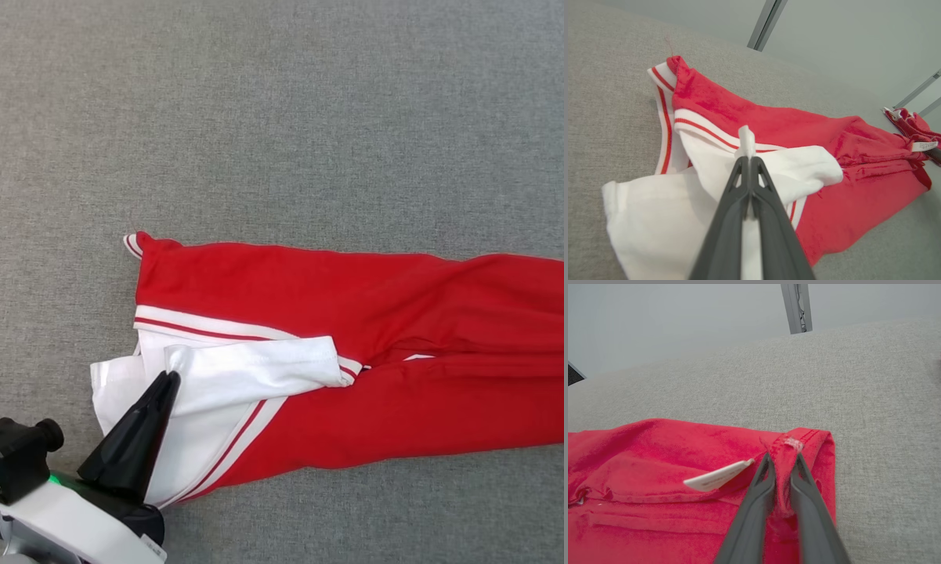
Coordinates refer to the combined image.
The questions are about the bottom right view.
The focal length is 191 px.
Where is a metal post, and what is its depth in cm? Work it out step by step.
Location: (796, 307)
Edges: (785, 309), (810, 306)
Apparent span = sqrt((810 - 785)^2 + (309 - 306)^2) = 25 px
Physical span: about 6.9 cm
Depth = focal length * physical span / apparent span = 191 * 6.9 / 25 = 52.7 cm
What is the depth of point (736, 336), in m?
0.626
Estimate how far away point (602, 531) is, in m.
0.134
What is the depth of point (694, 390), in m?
0.249
